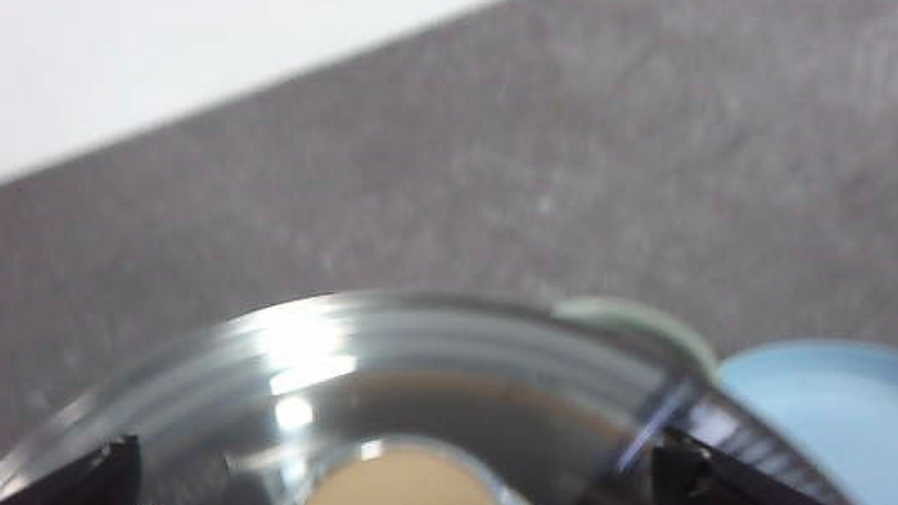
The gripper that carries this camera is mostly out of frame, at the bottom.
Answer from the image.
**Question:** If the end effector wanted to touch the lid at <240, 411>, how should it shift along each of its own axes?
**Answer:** 5.2cm to the left, then 4.7cm down, then 11.1cm forward

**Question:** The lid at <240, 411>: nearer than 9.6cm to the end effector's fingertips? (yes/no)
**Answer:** No

